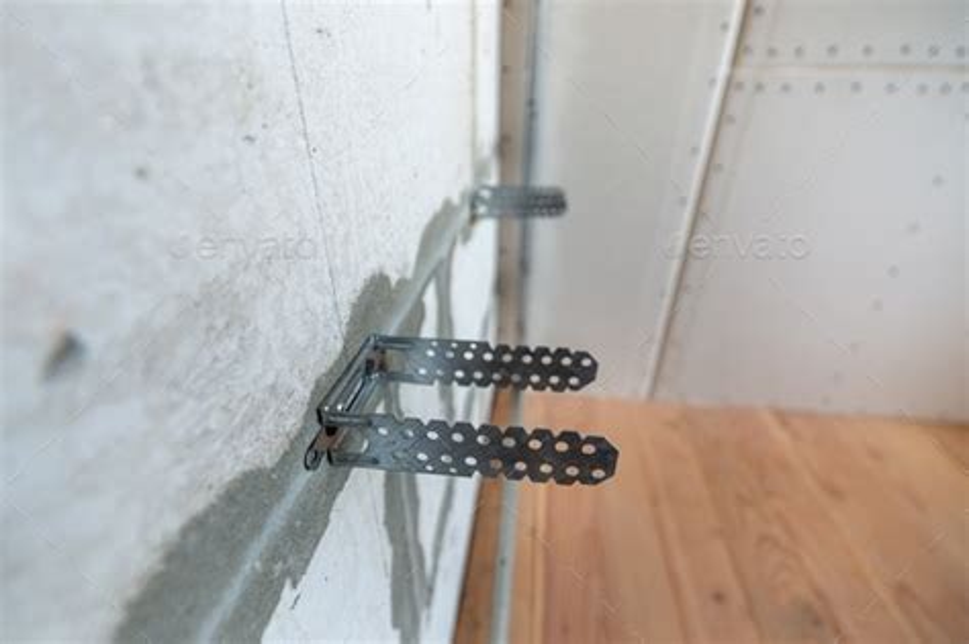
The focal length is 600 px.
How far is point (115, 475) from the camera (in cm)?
13.0
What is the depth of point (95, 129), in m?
0.12
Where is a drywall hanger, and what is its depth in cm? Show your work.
Location: (456, 438)
Opposite edges: (321, 405), (616, 450)
Apparent size = sqrt((616 - 321)^2 + (450 - 405)^2) = 298 px
Physical size ≈ 11.5 cm
Depth = focal length * physical size / apparent size = 600 * 11.5 / 298 = 23.2 cm
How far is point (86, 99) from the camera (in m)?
0.12
